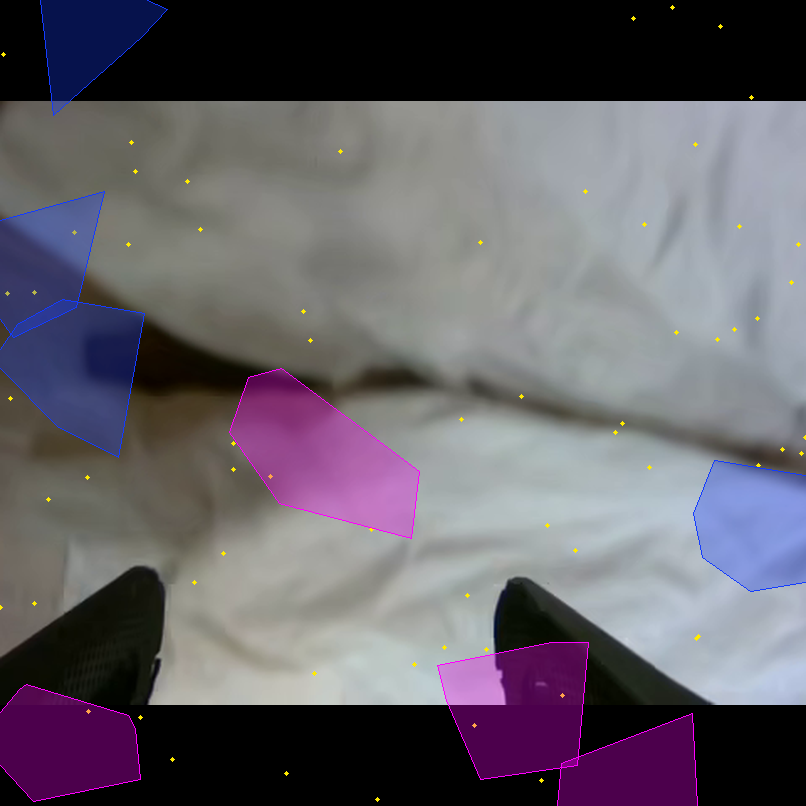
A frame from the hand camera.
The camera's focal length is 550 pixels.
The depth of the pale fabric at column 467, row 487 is 8.2 inches.
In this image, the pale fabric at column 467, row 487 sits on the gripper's right.
